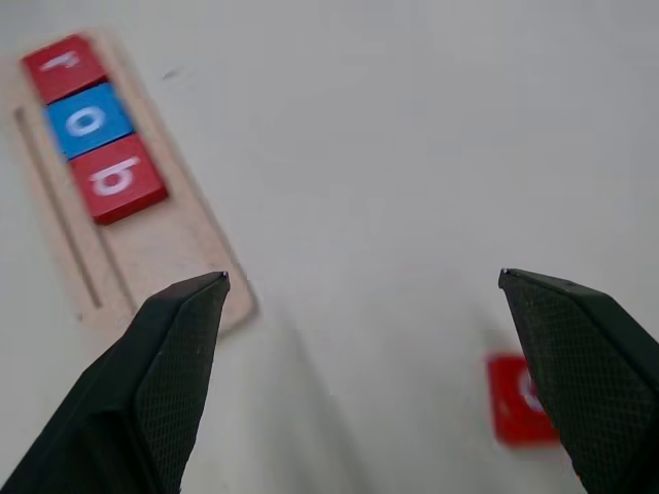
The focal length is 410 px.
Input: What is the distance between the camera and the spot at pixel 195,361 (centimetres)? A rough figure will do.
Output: 8cm
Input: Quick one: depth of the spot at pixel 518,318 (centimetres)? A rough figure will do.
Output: 10cm
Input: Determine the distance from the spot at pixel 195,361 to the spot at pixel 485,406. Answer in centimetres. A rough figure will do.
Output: 11cm
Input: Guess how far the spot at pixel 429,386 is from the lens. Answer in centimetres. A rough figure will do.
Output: 15cm
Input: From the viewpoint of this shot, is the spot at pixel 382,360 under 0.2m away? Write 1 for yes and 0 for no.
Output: 1
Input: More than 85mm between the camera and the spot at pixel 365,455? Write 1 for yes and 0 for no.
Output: 1
